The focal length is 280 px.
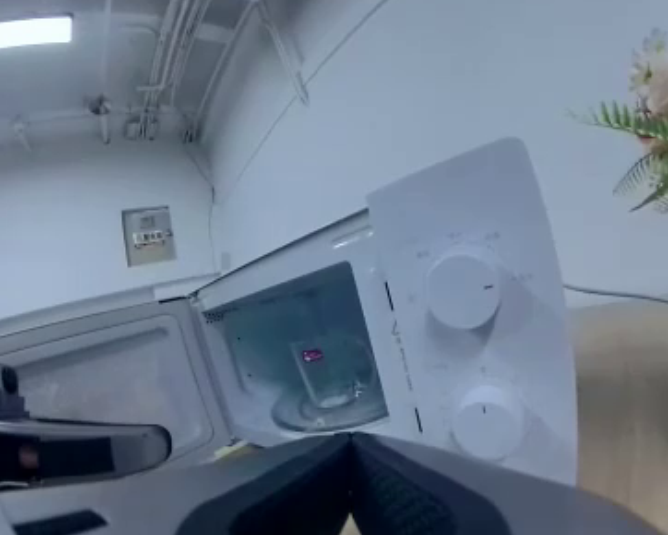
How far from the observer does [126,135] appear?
99.25 inches

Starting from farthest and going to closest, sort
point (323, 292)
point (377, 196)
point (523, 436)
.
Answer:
point (323, 292)
point (377, 196)
point (523, 436)

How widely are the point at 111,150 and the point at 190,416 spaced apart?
131.19 inches

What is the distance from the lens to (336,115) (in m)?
1.35

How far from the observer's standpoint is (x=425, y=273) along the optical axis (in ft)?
0.51

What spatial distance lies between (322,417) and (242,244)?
2246 mm

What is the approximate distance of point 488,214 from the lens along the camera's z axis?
131 millimetres

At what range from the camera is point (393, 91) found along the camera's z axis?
1.07m

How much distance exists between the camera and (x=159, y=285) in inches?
98.38

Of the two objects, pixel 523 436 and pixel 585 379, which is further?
pixel 585 379

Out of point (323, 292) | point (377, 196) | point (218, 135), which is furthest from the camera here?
point (218, 135)

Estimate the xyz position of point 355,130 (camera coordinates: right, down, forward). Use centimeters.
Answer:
(9.4, -65.1, 126.4)

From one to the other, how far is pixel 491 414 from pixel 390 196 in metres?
0.14

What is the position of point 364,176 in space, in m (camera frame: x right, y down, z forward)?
(0.136, -0.419, 1.253)

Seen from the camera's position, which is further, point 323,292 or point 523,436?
point 323,292

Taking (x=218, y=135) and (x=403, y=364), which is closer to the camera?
(x=403, y=364)

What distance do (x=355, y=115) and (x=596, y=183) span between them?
40.57 inches

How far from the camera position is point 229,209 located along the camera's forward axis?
256.9 centimetres

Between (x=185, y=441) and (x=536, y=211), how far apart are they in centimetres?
47.9

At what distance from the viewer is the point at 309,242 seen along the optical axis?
0.822 ft

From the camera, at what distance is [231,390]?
40.2cm

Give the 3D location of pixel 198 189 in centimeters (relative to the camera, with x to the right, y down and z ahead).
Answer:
(-149.2, -88.1, 292.1)

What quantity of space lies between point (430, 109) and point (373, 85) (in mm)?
346
